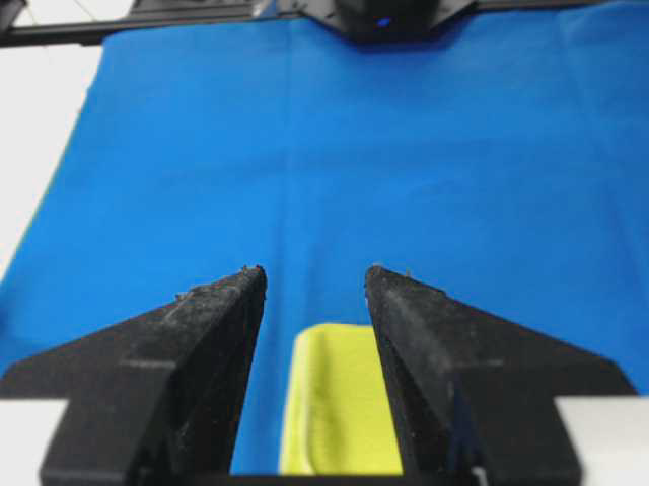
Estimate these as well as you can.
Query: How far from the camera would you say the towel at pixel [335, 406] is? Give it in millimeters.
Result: 440 mm
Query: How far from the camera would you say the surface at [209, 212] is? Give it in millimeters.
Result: 584 mm
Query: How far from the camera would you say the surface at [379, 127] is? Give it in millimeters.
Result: 634 mm
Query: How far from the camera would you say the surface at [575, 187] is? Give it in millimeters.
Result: 574 mm
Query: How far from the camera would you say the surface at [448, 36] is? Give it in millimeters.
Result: 710 mm
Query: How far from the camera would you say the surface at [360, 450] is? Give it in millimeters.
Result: 423 mm
